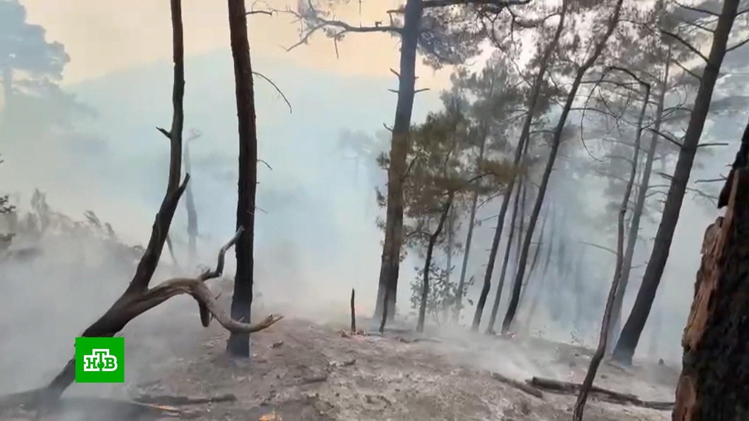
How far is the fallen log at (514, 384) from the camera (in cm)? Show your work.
Edges: (491, 373), (543, 395)
True size ≈ 30.6 cm
Apparent size = √((543 − 491)² + (395 − 373)²) = 56 px
Focal length ≈ 510 px
Depth = focal length × true size ÷ apparent size = 510 × 30.6 ÷ 56 = 278.7 cm
